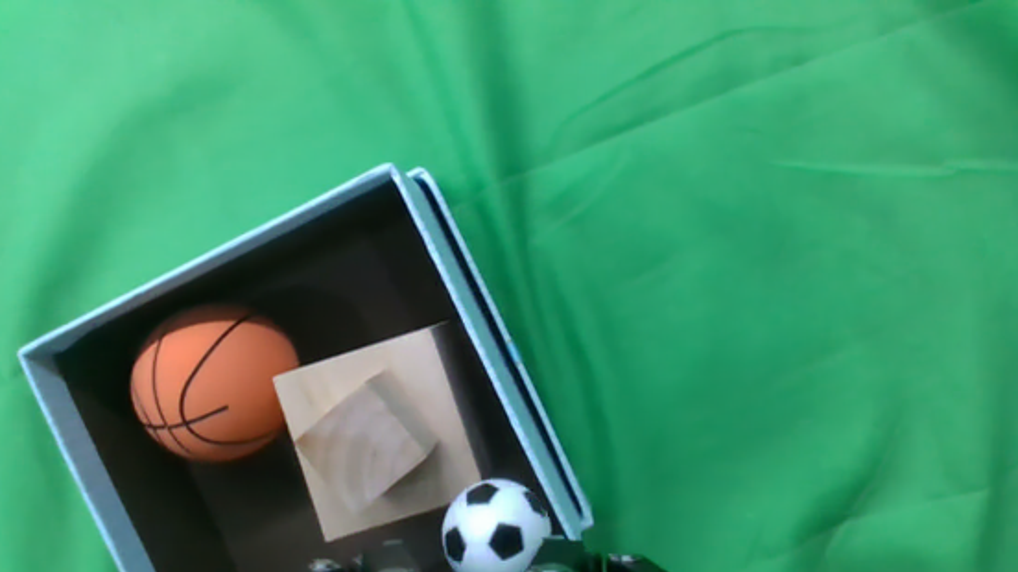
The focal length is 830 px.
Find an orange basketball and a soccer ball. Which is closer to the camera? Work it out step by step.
Orange basketball: pixel (216, 351), depth ≈ 29.2 cm
Soccer ball: pixel (495, 528), depth ≈ 25.2 cm
Compare the depths: 25.2 < 29.2
Answer: soccer ball
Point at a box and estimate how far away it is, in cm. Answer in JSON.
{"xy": [356, 268], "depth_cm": 34.4}
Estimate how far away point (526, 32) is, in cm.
33.9
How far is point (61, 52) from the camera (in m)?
0.358
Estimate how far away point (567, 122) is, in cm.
33.9
